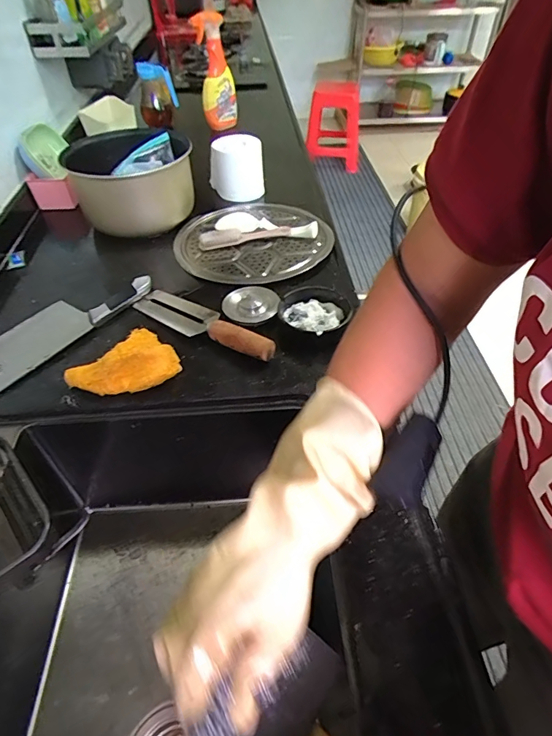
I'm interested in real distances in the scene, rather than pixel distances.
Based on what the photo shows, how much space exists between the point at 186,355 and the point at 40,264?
0.37 metres

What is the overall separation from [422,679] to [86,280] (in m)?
0.69

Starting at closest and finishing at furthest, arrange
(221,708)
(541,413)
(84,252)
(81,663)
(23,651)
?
(541,413) → (221,708) → (23,651) → (81,663) → (84,252)

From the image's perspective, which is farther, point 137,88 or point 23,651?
point 137,88

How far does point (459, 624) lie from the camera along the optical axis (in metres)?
0.35

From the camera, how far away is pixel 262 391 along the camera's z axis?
537 mm

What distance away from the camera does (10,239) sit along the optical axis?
809 mm

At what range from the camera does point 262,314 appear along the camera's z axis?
0.63 metres

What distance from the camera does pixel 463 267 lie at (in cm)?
28.1

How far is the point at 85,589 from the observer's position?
58.6cm

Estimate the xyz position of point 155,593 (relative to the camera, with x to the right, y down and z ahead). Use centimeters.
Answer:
(-16.3, 30.5, 58.4)

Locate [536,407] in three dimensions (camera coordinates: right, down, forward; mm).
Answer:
(129, 20, 213)

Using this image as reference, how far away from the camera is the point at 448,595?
1.203 feet

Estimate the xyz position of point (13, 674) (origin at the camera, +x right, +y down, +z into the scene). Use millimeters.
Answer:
(-282, 328, 463)

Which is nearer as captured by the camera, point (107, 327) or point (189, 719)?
point (189, 719)

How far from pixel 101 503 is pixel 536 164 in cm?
66.2

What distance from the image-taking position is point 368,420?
30.5 centimetres

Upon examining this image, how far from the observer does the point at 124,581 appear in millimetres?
592

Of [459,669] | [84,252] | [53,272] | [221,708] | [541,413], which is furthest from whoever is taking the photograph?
[84,252]

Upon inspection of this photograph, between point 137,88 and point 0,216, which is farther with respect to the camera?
point 137,88

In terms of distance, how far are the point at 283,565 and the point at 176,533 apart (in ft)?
1.33

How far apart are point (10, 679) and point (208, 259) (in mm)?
615

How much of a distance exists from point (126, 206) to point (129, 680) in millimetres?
720
